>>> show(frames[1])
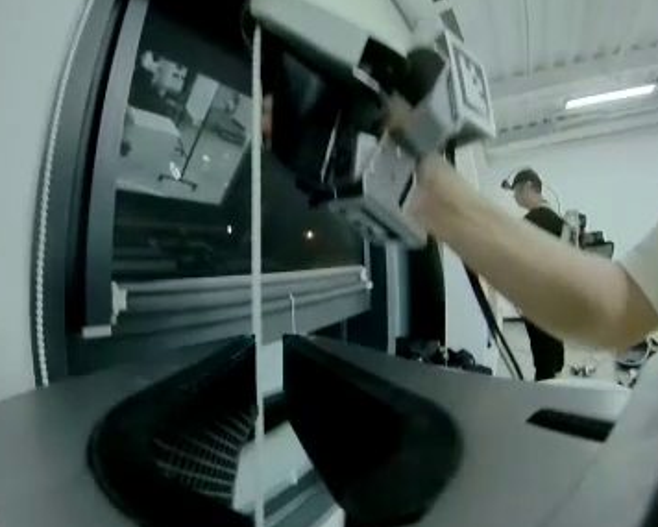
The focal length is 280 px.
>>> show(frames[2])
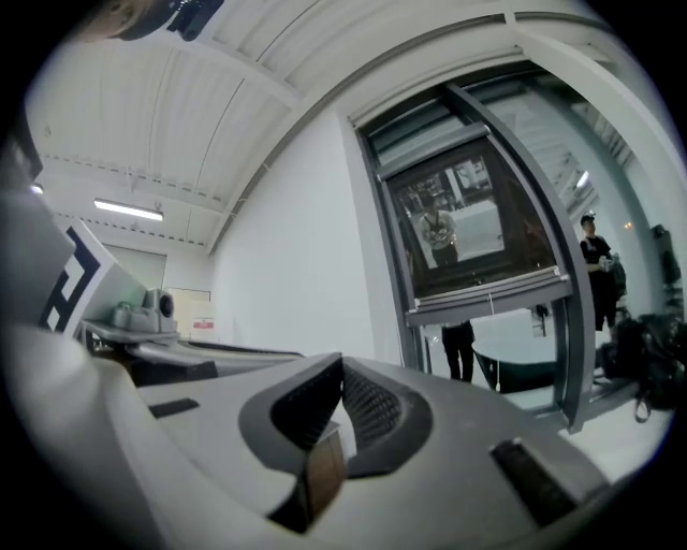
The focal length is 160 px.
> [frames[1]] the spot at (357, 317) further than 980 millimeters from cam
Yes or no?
No
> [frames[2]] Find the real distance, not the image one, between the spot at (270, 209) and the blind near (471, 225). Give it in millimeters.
1249
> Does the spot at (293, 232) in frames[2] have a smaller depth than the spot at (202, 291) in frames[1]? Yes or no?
No
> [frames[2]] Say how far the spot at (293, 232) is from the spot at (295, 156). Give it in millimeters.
689
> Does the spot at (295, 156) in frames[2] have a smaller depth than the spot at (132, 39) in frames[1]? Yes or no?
No
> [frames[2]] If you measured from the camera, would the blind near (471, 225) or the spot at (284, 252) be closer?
blind near (471, 225)
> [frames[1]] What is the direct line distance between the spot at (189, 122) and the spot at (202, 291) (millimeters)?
252
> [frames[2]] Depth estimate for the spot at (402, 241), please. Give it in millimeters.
729
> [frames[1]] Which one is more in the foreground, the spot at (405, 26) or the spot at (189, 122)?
spot at (189, 122)
